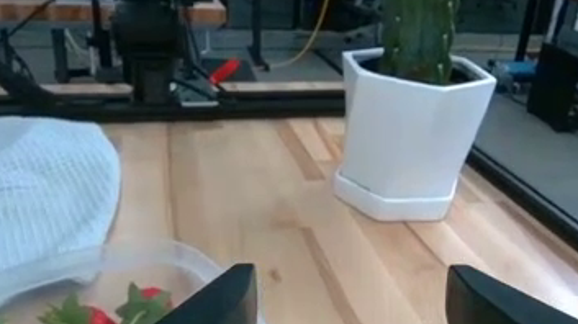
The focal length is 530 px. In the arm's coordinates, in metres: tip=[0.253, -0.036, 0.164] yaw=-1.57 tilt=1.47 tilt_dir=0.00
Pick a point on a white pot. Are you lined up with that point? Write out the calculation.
White pot: pixel (416, 99)
Going straight down, the gripper lands: below the picture
Offset right in the picture ≈ 0.073 m
Offset up in the picture ≈ 0.331 m
Picture right, in the arm's axes = (cos(yaw), sin(yaw)) = (cos(-1.57), sin(-1.57)) = (0.001, -1.000)
Picture up, in the arm's axes = (-sin(yaw), cos(yaw)) = (1.000, 0.001)
Move = offset right × picture right + offset up × picture up = 0.073 × (0.001, -1.000) + 0.331 × (1.000, 0.001) = (0.331, -0.073) m
Target = tip + move = (0.253, -0.036) + (0.331, -0.073) = (0.584, -0.109) m
Length of the move = √(0.331² + (-0.073)²) = 0.339 m
Lined up (within 0.02 m)? 0.339 ≥ 0.02, so no
